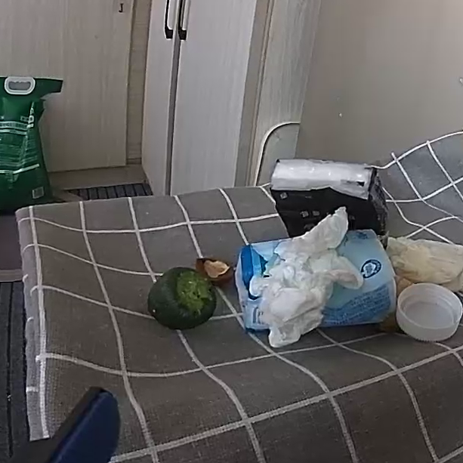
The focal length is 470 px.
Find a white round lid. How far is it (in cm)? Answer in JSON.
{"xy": [429, 313], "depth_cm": 21.2}
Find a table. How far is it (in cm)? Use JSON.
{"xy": [319, 443], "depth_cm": 15.1}
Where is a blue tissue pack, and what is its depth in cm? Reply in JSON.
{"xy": [350, 292], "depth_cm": 20.8}
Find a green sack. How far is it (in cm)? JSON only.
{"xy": [15, 149], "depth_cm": 113.1}
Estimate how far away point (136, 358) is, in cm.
17.1
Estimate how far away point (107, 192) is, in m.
1.420
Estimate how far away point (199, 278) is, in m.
0.206
